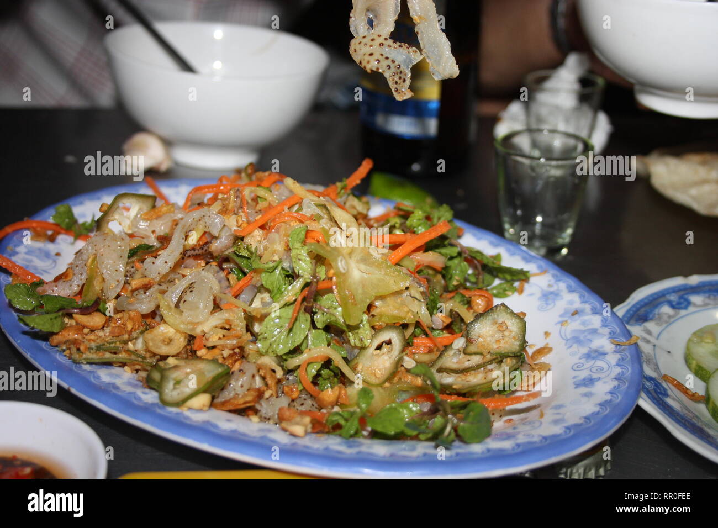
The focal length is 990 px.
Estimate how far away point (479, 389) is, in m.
0.382
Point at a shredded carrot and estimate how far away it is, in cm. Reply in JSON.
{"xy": [268, 215], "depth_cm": 40.0}
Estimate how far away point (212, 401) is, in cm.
36.5
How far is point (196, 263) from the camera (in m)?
0.405
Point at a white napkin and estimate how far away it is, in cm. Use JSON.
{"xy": [564, 100], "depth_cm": 60.3}
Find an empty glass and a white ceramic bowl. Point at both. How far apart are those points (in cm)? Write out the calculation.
Empty glass: at (540, 186), depth ≈ 49.8 cm
White ceramic bowl: at (221, 89), depth ≈ 52.9 cm
Offset across the image ≈ 17.3 cm
Depth offset = 52.9 − 49.8 = 3.1 cm
Total distance = √(offset across the image² + depth offset²) = √(17.3² + 3.1²) = 17.6 cm
